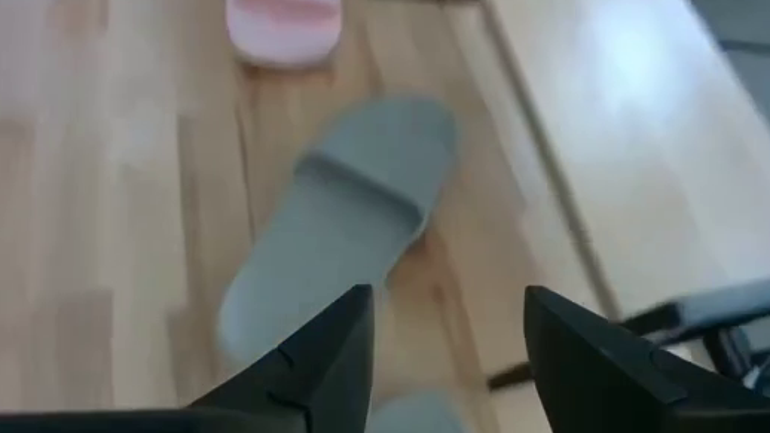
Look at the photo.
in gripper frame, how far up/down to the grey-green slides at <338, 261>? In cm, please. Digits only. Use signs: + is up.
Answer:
-8.6
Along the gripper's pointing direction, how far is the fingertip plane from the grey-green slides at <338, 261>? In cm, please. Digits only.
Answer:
20.5
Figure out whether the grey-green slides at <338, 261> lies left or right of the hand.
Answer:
left
